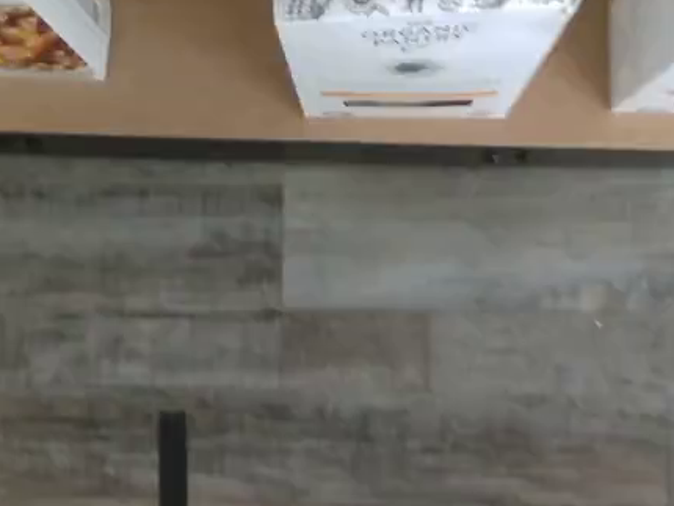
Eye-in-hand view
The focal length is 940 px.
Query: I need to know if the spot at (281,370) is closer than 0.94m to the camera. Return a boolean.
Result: True
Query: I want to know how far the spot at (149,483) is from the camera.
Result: About 0.617m
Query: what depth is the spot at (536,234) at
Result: About 0.622m
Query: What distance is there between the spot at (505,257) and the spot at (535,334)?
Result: About 0.053m
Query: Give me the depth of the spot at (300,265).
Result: About 0.626m
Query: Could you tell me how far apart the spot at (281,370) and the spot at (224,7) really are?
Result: About 0.233m
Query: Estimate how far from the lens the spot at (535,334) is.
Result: About 0.615m
